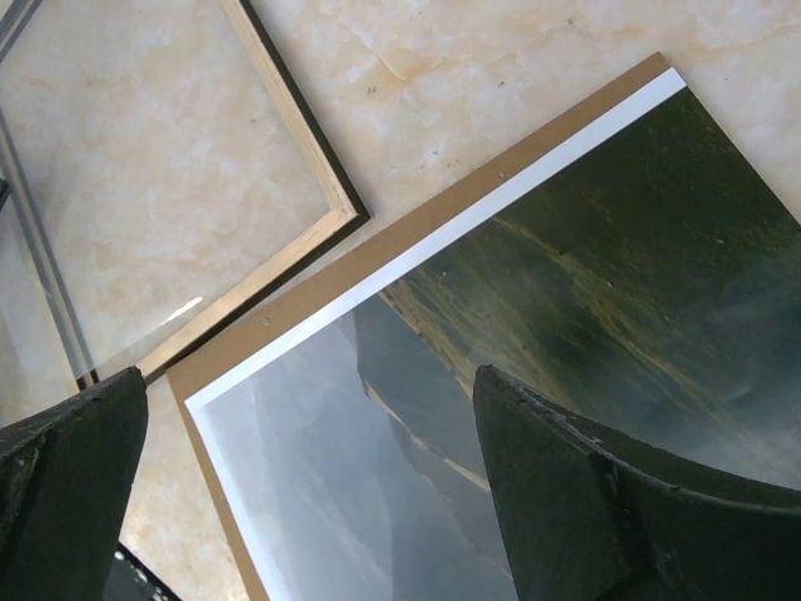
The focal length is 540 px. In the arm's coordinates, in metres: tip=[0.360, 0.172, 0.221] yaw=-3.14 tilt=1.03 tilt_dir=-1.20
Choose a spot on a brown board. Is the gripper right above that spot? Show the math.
Brown board: at (319, 294)
Where the gripper would land: (487, 355)
Offset right in the image ≈ -0.117 m
Offset up in the image ≈ 0.040 m
Image right, in the arm's axes = (cos(yaw), sin(yaw)) = (cos(-3.14), sin(-3.14)) = (-1.000, -0.002)
Image up, in the arm's axes = (-sin(yaw), cos(yaw)) = (0.002, -1.000)
Move = offset right · image right + offset up · image up = -0.117 · (-1.000, -0.002) + 0.040 · (0.002, -1.000) = (0.117, -0.040) m
Target = tip + move = (0.360, 0.172) + (0.117, -0.040) = (0.477, 0.132) m
Distance to move = √(0.117² + (-0.040)²) = 0.124 m
Lined up (within 0.02 m)? 0.124 ≥ 0.02, so no
